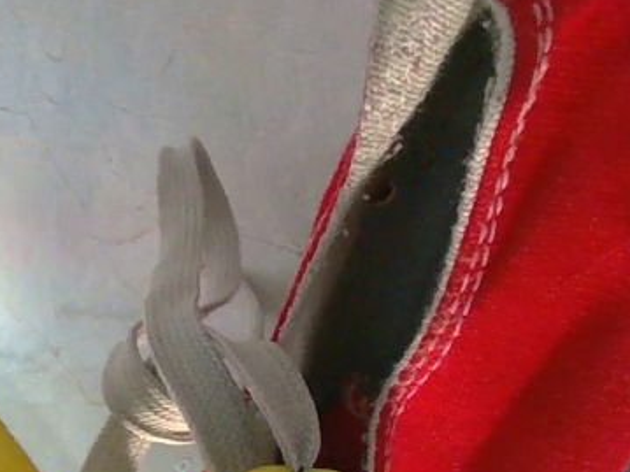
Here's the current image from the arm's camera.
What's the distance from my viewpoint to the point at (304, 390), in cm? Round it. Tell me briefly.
The camera is separated from the point at (304, 390) by 10 centimeters.

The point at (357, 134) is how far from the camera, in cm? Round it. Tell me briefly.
The camera sees the point at (357, 134) at a depth of 9 centimeters.

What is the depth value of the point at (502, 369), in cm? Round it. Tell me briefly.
The depth of the point at (502, 369) is 10 centimeters.

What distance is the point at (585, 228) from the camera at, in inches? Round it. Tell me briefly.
The point at (585, 228) is at a depth of 3 inches.

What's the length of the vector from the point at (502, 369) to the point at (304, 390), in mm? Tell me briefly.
Going straight from the point at (502, 369) to the point at (304, 390) covers 29 millimeters.

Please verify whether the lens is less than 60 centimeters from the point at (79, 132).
yep

